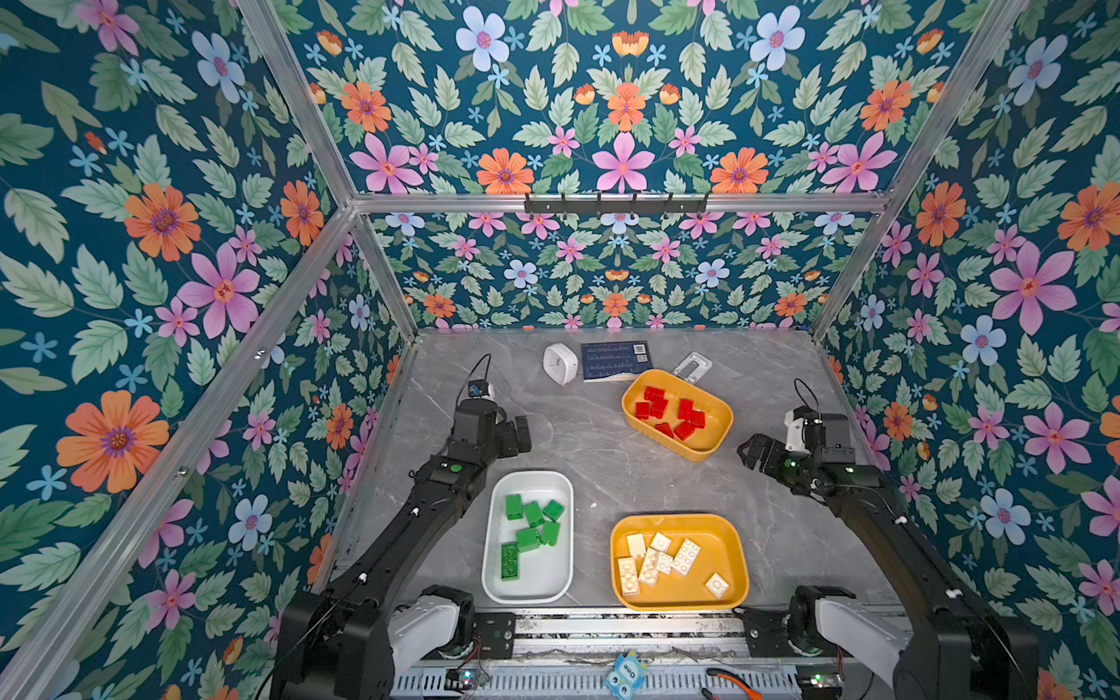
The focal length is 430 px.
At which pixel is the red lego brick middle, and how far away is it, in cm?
(685, 406), 103.5 cm
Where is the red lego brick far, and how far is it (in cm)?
(655, 396), 105.2 cm
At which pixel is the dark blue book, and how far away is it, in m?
(601, 361), 1.139 m
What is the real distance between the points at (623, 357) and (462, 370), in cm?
43.0
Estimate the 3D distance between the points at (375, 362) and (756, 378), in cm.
98.8
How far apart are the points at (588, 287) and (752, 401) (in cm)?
51.8
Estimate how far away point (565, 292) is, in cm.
116.6
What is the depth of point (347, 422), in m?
0.98
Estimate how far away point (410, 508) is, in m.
0.54
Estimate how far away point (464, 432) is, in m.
0.63
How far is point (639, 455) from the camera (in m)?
0.98
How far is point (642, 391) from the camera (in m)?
1.05
